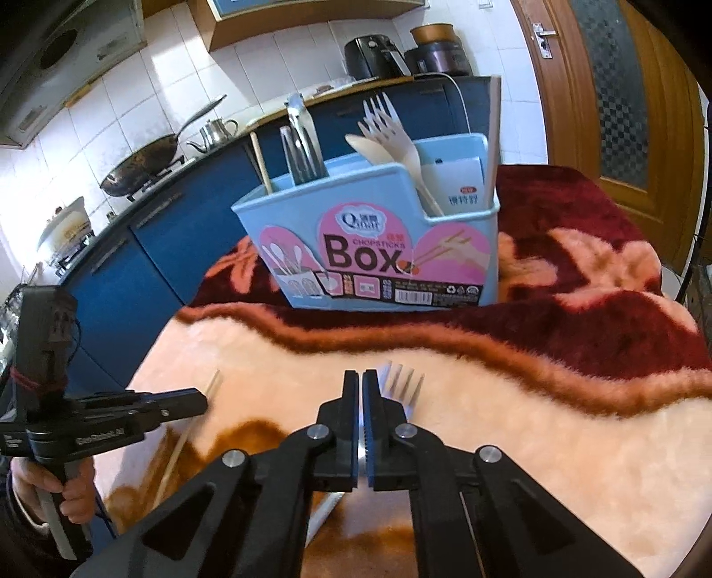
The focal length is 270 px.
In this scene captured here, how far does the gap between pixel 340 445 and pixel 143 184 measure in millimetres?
995

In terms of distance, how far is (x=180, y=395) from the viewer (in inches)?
6.48

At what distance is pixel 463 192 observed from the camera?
0.178 meters

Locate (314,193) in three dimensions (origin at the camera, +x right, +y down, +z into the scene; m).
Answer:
(-0.025, -0.069, 0.152)

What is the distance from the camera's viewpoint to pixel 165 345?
28.5cm

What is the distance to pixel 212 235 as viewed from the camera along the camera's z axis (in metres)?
0.650

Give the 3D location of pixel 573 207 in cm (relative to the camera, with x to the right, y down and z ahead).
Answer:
(24.4, -11.4, 22.0)

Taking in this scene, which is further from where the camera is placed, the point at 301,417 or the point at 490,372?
the point at 301,417

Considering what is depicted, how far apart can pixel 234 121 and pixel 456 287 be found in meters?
1.167

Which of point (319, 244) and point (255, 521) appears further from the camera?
point (319, 244)

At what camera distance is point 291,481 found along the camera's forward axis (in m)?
0.057

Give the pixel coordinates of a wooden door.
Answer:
(623, 89)

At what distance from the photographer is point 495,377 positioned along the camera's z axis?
135 millimetres

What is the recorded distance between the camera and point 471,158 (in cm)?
15.8

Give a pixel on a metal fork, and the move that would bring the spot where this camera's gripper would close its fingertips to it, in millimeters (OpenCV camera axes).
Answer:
[401, 387], offset (24, 8, 20)

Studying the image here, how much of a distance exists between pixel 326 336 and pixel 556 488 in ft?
0.596

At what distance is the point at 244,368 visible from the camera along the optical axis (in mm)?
207

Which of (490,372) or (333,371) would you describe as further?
(333,371)

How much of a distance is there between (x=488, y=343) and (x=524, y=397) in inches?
1.67
